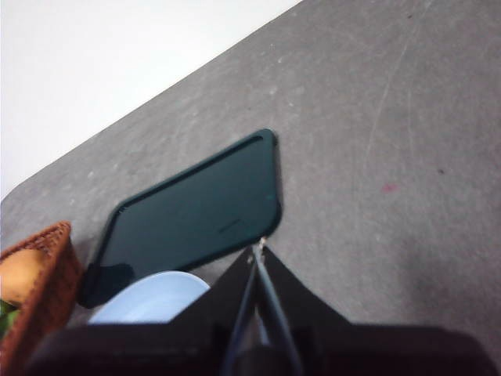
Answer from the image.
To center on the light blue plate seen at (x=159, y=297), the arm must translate left.
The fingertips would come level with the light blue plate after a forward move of 0.16 meters.
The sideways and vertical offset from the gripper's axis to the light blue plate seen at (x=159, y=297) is 0.09 meters left and 0.14 meters down.
